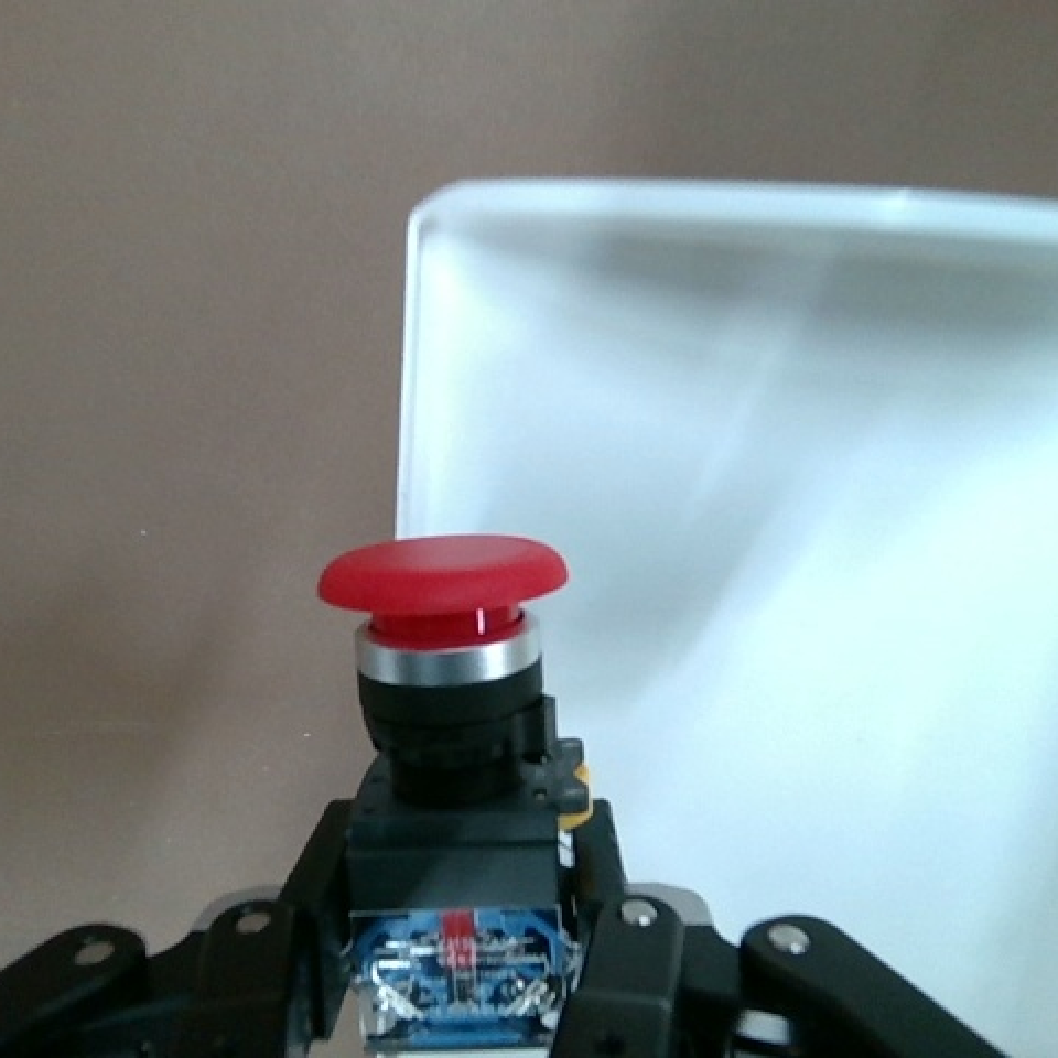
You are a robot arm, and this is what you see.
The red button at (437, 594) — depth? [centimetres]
From where the picture was taken, the red button at (437, 594) is about 12.9 cm away.
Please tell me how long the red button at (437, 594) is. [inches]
The longest measurement of the red button at (437, 594) is around 1.4 in.
